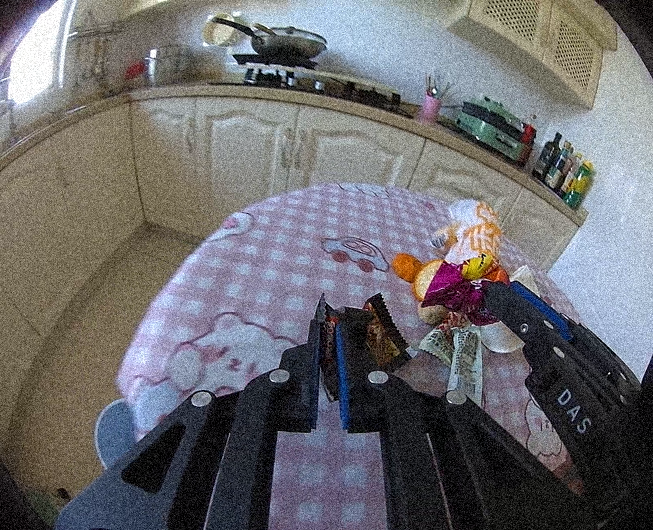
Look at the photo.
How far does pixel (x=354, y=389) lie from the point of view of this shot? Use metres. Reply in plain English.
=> Looks like 0.073 m.
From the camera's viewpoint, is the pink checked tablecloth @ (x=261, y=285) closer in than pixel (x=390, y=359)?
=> no
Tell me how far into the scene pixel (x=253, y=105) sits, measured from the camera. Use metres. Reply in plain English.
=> Roughly 0.678 m.
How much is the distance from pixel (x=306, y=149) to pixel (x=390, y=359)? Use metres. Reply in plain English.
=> Roughly 0.758 m in a straight line.
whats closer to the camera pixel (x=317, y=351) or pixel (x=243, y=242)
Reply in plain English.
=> Pixel (x=317, y=351), by the look of it.
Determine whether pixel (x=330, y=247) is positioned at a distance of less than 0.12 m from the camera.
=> no
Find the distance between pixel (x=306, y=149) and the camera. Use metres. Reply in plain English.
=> That's 0.760 m.
